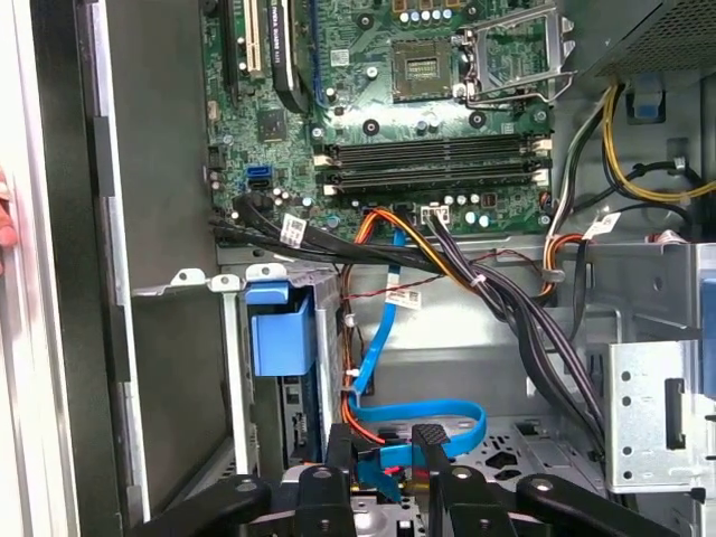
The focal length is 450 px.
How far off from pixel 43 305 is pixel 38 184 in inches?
3.97

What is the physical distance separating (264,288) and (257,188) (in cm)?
15.6

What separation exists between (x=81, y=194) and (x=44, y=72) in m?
0.05

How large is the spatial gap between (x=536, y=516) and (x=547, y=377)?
0.404ft

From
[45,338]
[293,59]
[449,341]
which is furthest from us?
[45,338]

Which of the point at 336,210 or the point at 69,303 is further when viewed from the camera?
the point at 336,210

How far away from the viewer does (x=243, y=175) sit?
0.33 meters

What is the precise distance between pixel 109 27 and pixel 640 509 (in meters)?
0.32

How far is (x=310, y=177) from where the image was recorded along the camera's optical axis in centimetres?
32.3

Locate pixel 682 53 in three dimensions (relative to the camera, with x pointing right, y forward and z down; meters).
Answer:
(0.183, 0.246, -0.123)

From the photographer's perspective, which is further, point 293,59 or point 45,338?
point 45,338

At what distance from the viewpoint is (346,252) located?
0.856 ft

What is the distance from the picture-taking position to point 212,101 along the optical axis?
1.063 feet

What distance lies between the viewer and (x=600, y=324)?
0.821ft

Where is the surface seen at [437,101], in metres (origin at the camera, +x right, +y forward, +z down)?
(0.059, 0.314, -0.122)

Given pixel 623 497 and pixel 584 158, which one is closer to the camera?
pixel 623 497

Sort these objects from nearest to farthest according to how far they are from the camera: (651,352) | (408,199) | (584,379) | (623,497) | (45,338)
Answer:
(651,352), (623,497), (584,379), (408,199), (45,338)

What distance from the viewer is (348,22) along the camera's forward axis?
316 mm

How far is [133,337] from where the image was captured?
0.18 meters

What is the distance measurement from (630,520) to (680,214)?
222 mm

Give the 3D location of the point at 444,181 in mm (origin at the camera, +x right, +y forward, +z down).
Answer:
(59, 294, -61)

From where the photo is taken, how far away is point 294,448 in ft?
0.64

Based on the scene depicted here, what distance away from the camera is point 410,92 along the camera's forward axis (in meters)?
0.31
